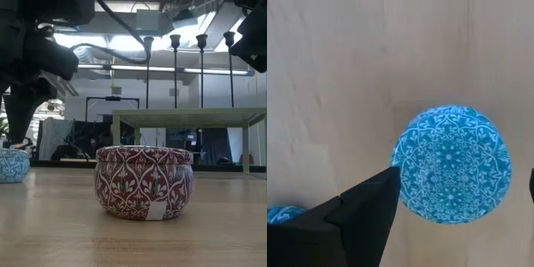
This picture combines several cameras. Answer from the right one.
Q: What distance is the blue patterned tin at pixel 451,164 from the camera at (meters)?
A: Maybe 0.107 m.
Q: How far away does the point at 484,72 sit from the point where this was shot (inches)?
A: Looks like 5.4 in.
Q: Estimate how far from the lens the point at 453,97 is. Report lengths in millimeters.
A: The camera is 145 mm from the point at 453,97.
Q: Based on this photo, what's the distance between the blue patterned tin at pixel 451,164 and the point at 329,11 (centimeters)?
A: My estimate is 11.1 cm.
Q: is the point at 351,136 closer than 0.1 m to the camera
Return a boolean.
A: False
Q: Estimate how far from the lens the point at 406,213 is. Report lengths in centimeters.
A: Around 18.0 cm.
